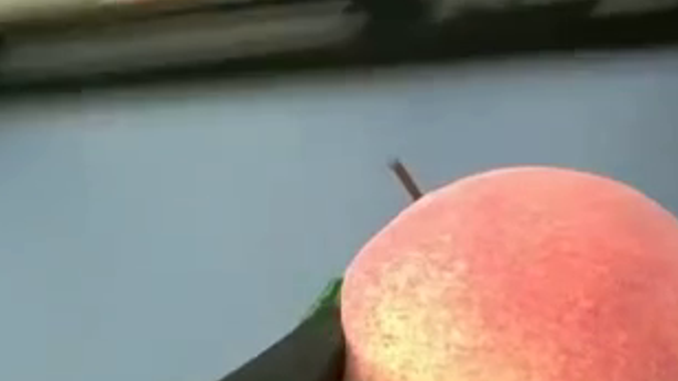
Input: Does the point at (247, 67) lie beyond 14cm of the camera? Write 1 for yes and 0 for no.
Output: 1
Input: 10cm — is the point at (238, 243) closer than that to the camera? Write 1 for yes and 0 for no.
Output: 0
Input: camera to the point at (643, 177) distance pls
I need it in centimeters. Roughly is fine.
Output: About 16cm
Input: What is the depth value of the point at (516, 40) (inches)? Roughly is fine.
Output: About 9in
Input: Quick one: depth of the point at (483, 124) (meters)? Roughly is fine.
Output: About 0.20m
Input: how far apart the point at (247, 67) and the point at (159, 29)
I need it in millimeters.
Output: About 56mm
